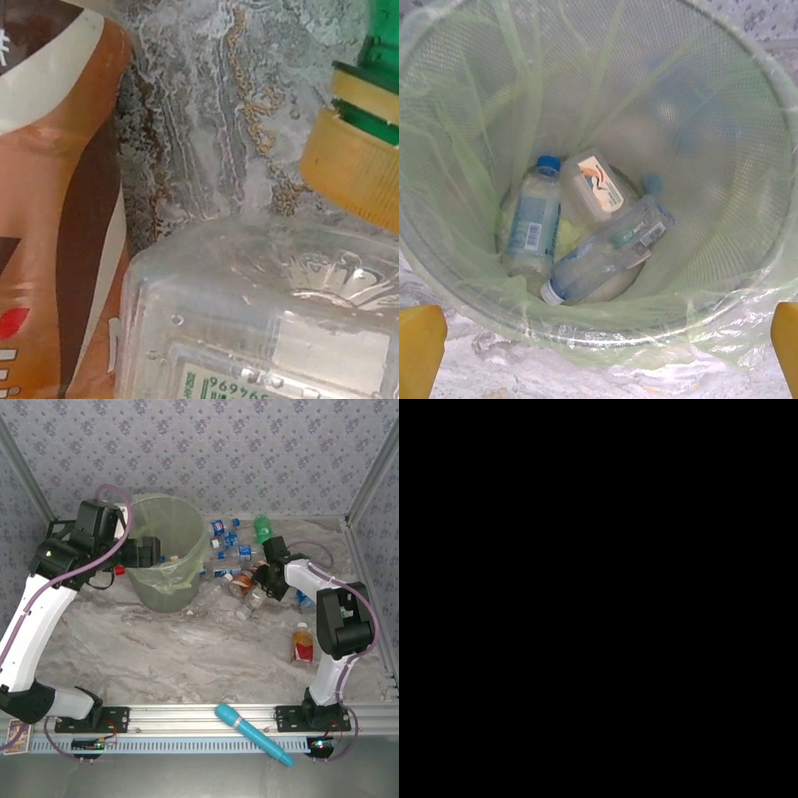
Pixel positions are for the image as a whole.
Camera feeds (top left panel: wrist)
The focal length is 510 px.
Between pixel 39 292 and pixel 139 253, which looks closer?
pixel 39 292

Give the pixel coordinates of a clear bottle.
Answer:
(302,368)

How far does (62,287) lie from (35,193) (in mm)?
19

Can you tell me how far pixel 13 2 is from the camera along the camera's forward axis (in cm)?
10.1

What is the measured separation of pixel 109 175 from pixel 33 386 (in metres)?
0.04

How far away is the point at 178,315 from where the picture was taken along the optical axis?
0.227 ft

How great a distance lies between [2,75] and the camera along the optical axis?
0.331ft

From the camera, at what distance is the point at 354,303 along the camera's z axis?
2.76 inches

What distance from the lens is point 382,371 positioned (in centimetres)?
6.3

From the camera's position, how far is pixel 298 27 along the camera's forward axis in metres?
0.11

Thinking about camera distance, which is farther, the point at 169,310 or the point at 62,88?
the point at 62,88

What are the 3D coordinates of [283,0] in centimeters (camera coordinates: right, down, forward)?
(1.9, -4.5, 11.4)

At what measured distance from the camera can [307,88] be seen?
115mm

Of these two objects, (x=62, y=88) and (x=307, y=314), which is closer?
(x=307, y=314)

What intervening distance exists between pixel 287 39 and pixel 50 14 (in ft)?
0.16

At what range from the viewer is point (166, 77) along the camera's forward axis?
12.8cm

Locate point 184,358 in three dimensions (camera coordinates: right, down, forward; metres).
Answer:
(-0.002, 0.022, 0.069)
